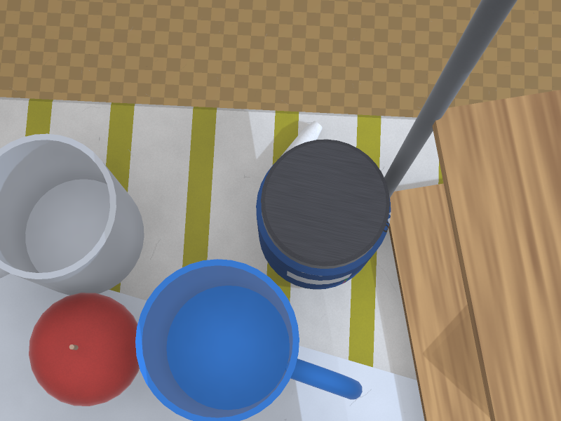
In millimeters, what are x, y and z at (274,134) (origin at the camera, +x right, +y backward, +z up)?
(-4, -563, 45)

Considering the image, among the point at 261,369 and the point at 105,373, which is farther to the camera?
the point at 261,369

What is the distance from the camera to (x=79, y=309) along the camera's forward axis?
0.494 meters

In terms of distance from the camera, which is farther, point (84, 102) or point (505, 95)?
point (505, 95)

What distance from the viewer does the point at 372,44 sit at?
1.553m

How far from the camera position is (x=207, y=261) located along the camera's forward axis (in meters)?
0.445

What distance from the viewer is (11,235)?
51.7 centimetres

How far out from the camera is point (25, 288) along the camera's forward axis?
21.50 inches

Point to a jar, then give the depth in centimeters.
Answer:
[322, 213], 45.2 centimeters

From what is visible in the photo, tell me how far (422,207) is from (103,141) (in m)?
0.191

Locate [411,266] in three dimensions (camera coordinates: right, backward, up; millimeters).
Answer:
(75, -541, -32)

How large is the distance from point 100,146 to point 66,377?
144mm

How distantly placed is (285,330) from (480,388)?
113 mm

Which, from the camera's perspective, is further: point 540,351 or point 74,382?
point 74,382

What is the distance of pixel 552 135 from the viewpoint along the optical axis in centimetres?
37.5

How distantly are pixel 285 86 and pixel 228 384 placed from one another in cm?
105.1

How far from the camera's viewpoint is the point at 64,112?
22.24 inches

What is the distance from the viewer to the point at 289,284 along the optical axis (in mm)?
548
